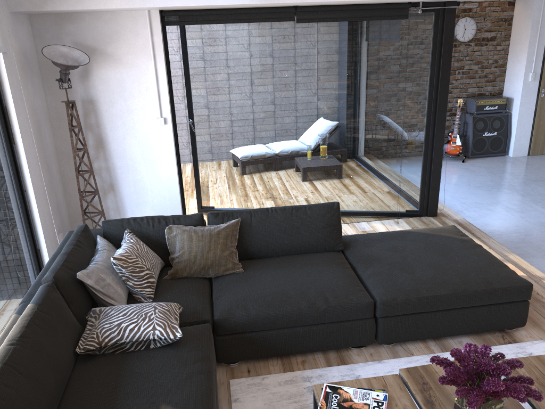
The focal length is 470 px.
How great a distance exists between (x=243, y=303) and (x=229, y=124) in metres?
2.60

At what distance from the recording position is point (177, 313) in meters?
2.59

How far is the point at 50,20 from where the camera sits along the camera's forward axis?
368 cm

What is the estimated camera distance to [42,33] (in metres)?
3.71

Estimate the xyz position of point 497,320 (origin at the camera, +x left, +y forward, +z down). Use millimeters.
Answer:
(-1409, 2958, 680)

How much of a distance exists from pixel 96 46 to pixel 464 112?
19.9 ft

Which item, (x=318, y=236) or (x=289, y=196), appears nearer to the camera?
(x=318, y=236)

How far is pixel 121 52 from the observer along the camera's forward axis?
12.6 ft

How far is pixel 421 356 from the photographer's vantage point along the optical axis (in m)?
2.82

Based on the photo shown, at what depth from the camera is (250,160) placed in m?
5.02

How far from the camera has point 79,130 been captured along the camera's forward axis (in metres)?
3.76

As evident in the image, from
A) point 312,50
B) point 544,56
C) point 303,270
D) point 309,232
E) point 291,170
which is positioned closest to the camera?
point 303,270

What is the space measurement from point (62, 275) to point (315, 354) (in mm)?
1532

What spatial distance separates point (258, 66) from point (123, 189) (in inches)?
69.8

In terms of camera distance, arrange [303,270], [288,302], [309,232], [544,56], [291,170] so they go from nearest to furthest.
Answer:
1. [288,302]
2. [303,270]
3. [309,232]
4. [291,170]
5. [544,56]

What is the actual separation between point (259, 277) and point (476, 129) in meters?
5.92

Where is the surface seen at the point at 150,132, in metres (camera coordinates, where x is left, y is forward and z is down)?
(1.06, 4.09, -0.69)

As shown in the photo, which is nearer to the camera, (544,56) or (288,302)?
(288,302)

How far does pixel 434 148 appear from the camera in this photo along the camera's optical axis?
464 centimetres

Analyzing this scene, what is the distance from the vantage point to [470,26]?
7317 millimetres

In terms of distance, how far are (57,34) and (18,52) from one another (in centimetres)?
44

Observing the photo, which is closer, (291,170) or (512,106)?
(291,170)

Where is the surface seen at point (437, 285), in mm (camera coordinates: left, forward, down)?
(-1014, 2896, 454)
